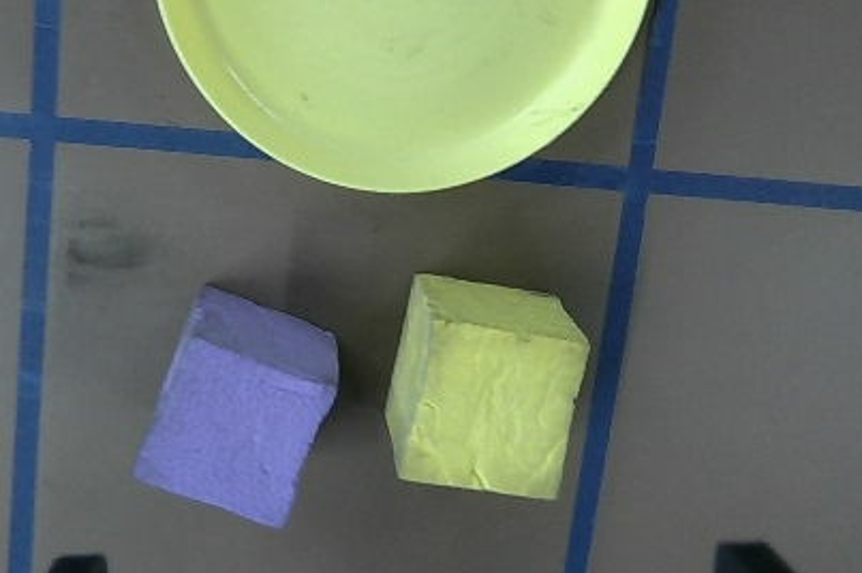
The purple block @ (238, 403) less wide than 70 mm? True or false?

True

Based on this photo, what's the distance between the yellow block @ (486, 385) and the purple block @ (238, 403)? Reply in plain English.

The purple block @ (238, 403) lies at a distance from the yellow block @ (486, 385) of about 88 mm.

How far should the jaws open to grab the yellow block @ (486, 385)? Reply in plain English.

The span of the yellow block @ (486, 385) from edge to edge is 74 mm.

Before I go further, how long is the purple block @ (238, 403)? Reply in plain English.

End to end, the purple block @ (238, 403) spans about 80 mm.

